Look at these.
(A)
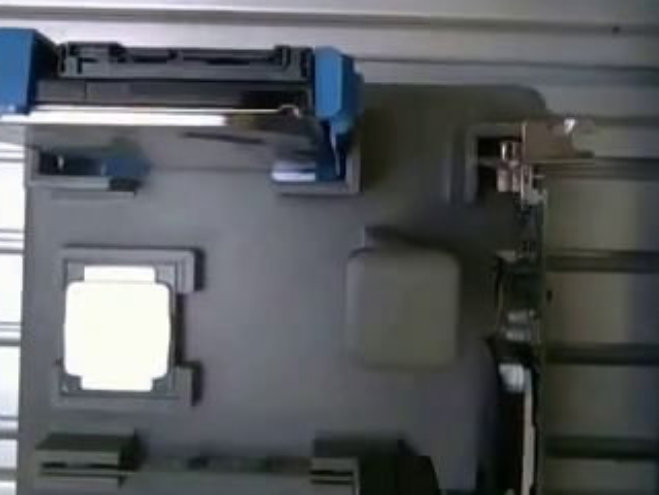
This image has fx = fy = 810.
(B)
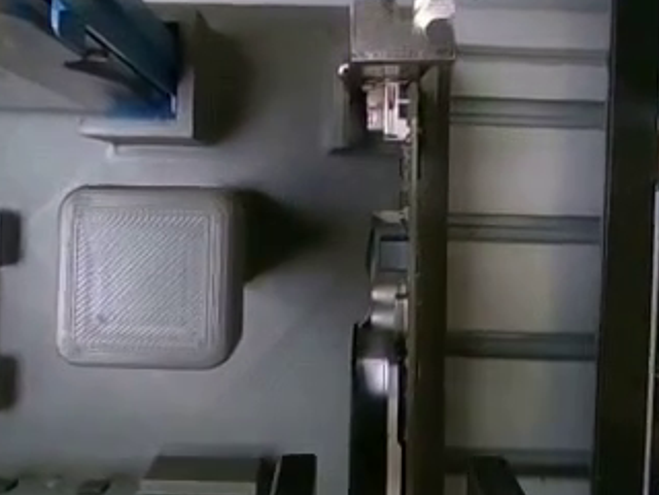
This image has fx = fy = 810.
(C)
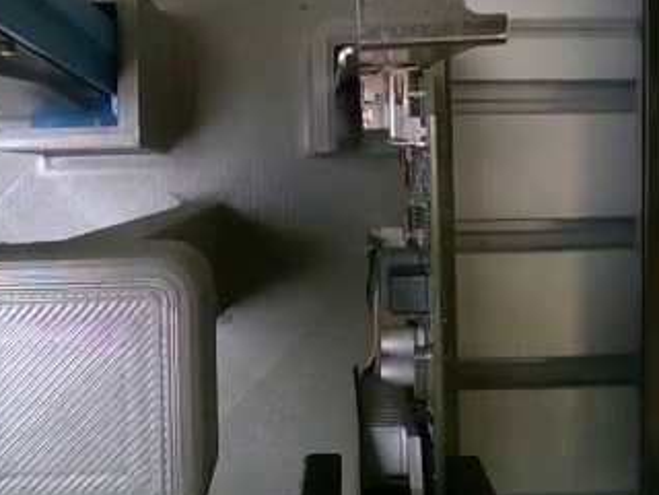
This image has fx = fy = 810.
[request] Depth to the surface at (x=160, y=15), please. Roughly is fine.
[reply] 0.20 metres
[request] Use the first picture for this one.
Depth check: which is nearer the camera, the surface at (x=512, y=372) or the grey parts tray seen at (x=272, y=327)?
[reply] the surface at (x=512, y=372)
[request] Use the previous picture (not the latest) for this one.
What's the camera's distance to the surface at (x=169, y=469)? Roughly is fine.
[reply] 0.26 metres
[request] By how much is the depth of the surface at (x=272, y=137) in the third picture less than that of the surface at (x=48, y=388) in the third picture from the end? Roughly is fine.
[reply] 0.12 metres
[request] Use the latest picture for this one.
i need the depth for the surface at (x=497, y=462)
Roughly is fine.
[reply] 0.24 metres
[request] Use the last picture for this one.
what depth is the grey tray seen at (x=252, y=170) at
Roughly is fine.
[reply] 0.22 metres
